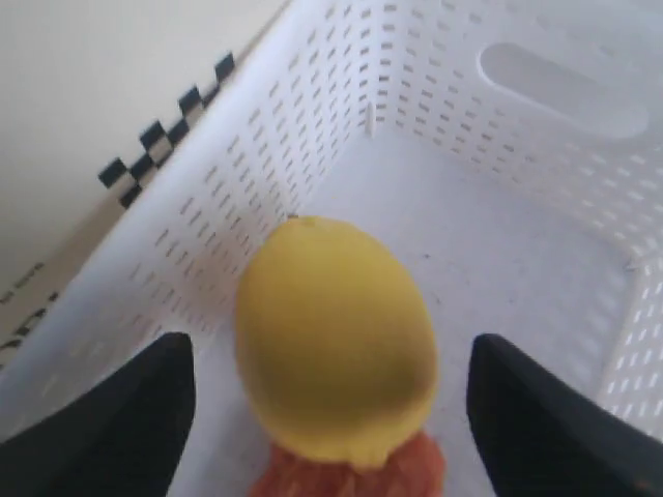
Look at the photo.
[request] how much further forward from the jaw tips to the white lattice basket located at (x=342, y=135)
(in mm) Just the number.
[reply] 105
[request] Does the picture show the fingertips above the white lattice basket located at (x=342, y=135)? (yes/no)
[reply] no
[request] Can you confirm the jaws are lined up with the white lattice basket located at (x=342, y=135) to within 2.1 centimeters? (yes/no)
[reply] no
